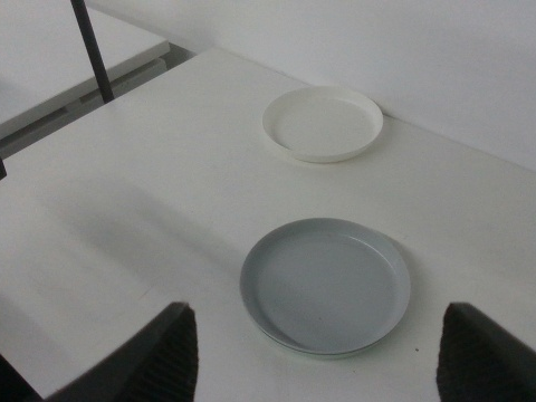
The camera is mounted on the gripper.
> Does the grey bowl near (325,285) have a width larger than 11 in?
no
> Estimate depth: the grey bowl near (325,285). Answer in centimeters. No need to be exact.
56
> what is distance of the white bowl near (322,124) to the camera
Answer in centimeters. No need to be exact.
77
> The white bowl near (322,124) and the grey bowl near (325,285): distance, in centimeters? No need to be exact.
30
